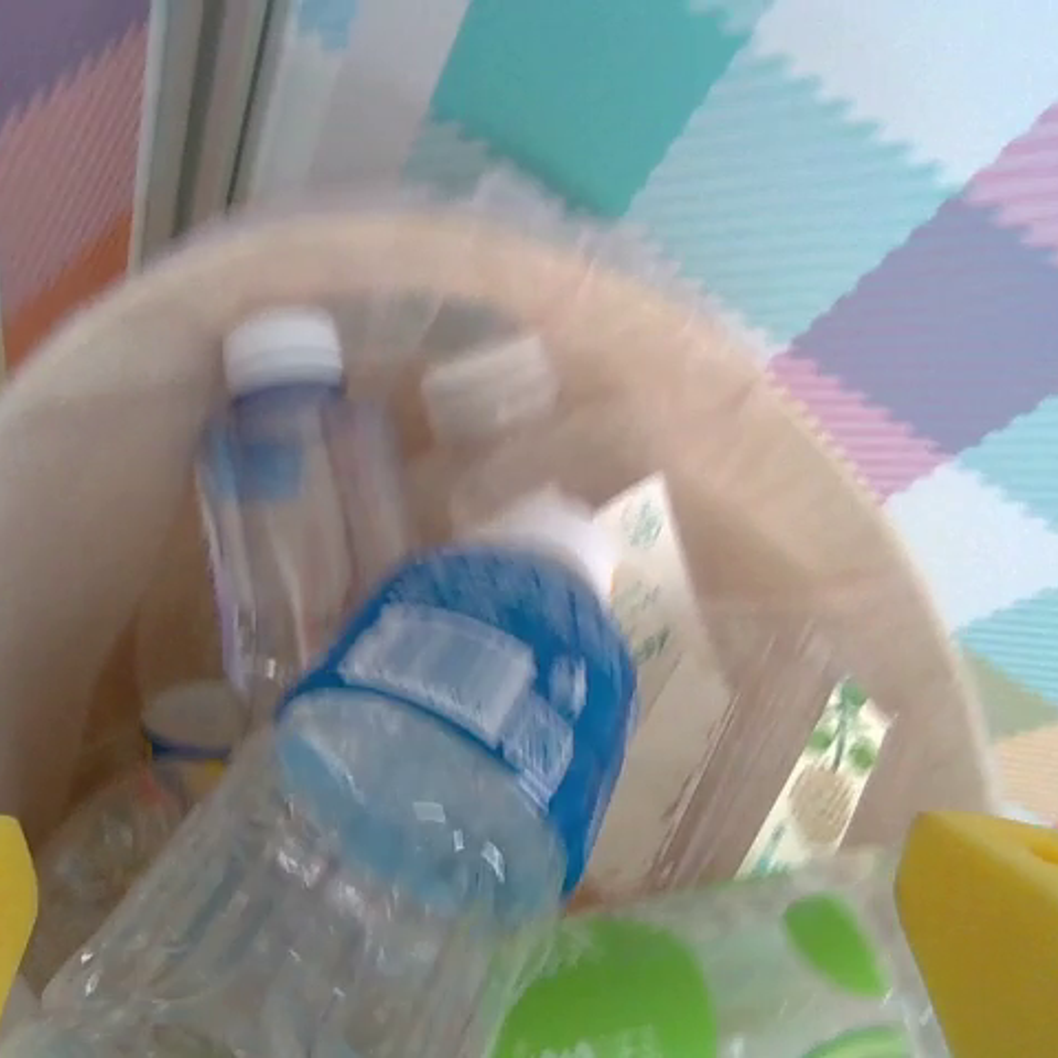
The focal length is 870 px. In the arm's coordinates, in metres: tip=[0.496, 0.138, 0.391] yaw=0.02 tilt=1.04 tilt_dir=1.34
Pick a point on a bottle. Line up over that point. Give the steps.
Bottle: at (349, 904)
Where the gripper would land: (310, 926)
Error right in the picture ≈ 0.006 m
Error up in the picture ≈ 0.004 m
Picture right, in the arm's axes = (cos(yaw), sin(yaw)) = (cos(0.02), sin(0.02)) = (1.000, 0.020)
Picture up, in the arm's axes = (-sin(yaw), cos(yaw)) = (-0.020, 1.000)
Move = error right × picture right + error up × picture up = 0.006 × (1.000, 0.020) + 0.004 × (-0.020, 1.000) = (0.006, 0.004) m
Goal = tip + move = (0.496, 0.138) + (0.006, 0.004) = (0.502, 0.142) m
Distance to move = √(0.006² + 0.004²) = 0.007 m
Lined up before the move (within 0.02 m)? 0.007 < 0.02, so yes
